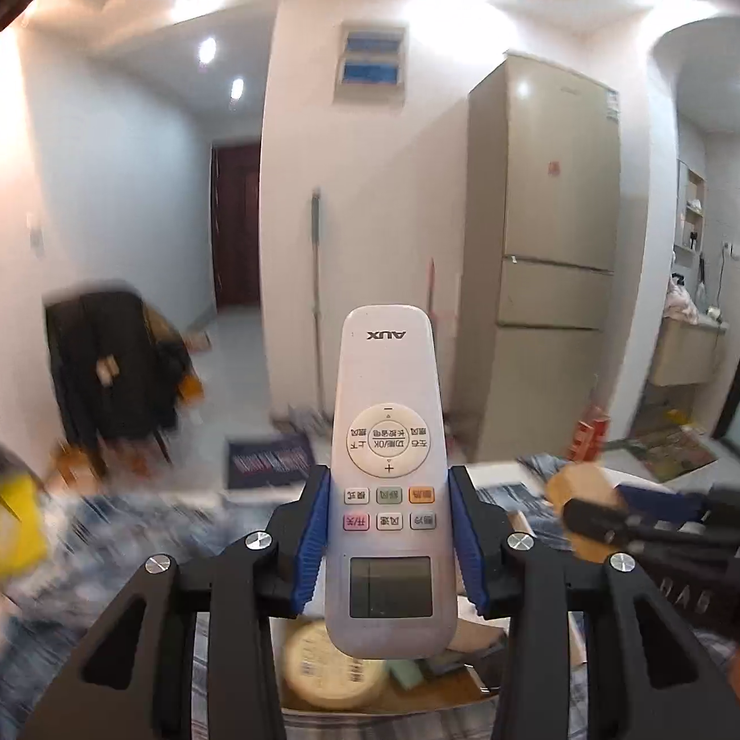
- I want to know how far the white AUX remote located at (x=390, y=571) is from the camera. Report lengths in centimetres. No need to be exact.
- 10 cm.
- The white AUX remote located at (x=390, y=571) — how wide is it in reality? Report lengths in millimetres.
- 38 mm.
